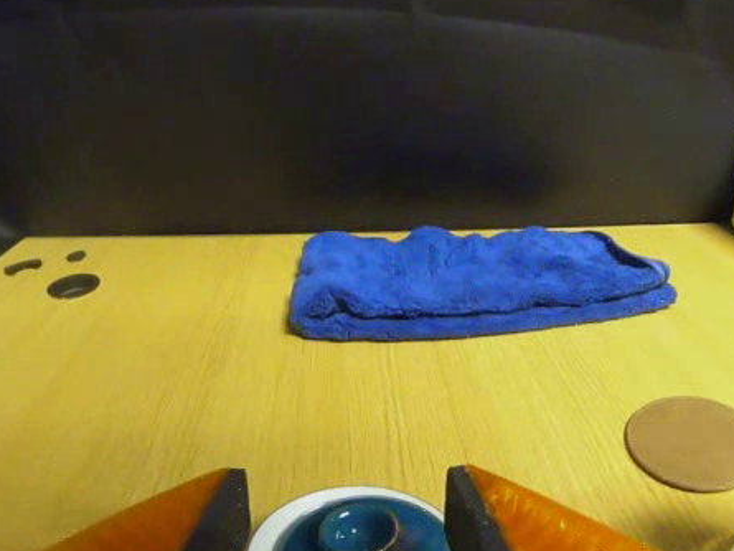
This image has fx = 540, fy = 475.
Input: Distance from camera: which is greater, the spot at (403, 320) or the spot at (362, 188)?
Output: The spot at (362, 188)
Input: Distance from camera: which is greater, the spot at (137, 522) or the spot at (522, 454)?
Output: The spot at (522, 454)
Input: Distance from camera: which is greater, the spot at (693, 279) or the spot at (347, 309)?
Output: The spot at (693, 279)
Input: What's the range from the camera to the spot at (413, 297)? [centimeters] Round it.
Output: 40 centimetres
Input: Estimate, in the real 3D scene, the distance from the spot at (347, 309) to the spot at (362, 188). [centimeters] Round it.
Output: 18 centimetres
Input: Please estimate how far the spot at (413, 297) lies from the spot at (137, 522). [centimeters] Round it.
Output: 31 centimetres
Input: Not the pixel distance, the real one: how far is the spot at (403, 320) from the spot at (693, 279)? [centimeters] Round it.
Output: 31 centimetres
